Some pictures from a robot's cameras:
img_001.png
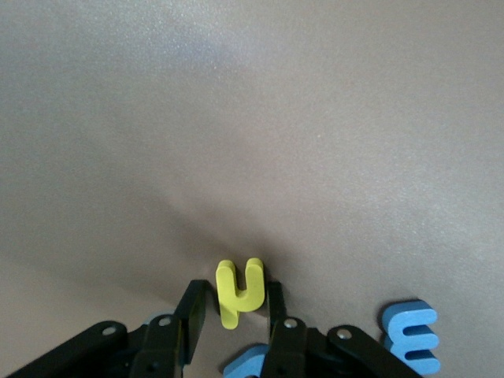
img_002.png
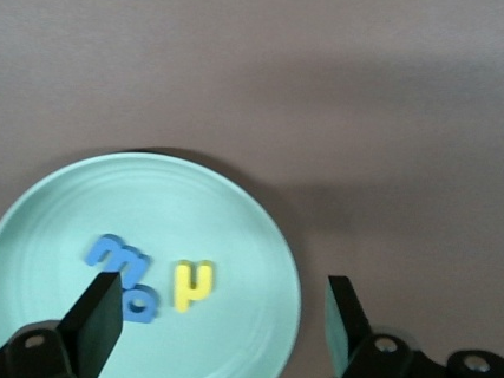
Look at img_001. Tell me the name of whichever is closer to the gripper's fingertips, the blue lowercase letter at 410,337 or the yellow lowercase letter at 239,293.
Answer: The yellow lowercase letter.
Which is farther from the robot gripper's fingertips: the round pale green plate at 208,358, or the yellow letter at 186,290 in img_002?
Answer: The round pale green plate.
